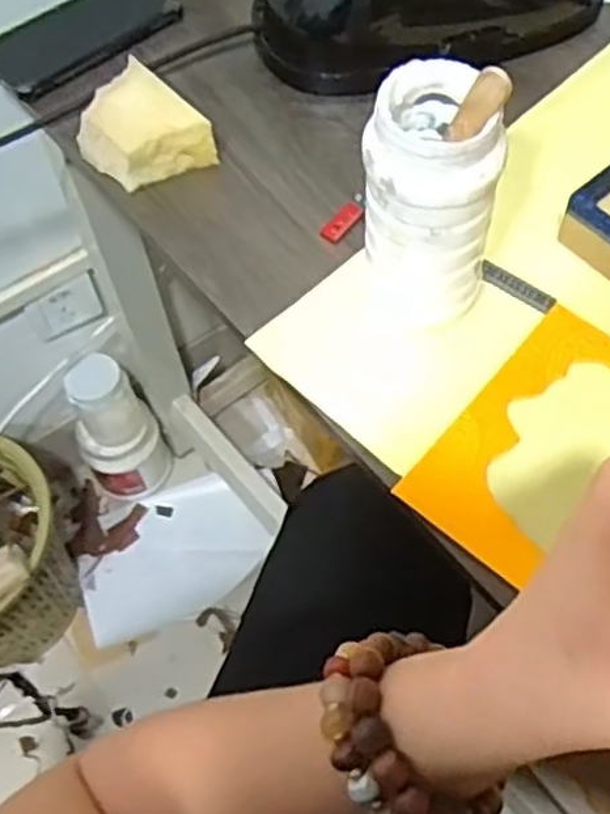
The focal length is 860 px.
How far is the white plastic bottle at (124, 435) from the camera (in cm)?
121.1
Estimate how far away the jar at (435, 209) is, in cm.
52.8
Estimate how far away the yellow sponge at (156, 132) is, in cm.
64.1
